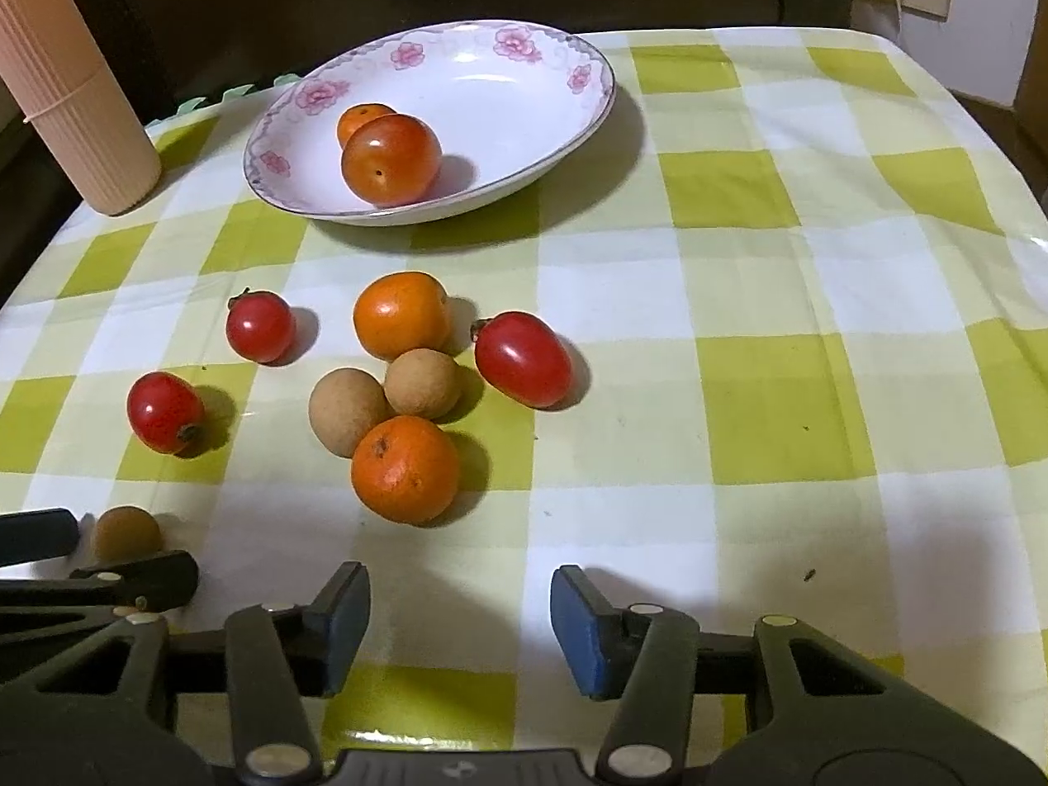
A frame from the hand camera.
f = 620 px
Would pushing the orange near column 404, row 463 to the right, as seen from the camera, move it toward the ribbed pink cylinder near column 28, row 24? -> No.
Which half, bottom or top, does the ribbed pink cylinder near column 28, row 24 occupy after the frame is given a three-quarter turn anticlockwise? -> Top.
